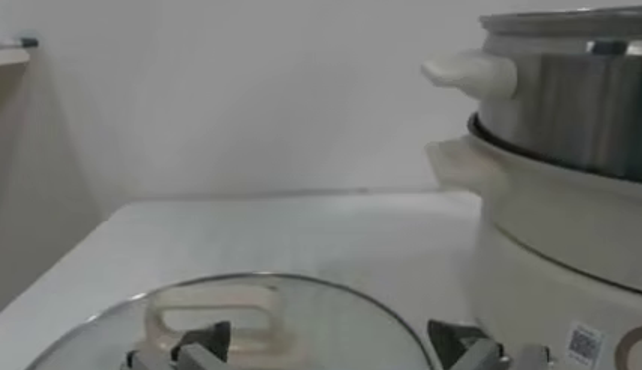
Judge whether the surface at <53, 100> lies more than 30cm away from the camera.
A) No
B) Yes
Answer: B
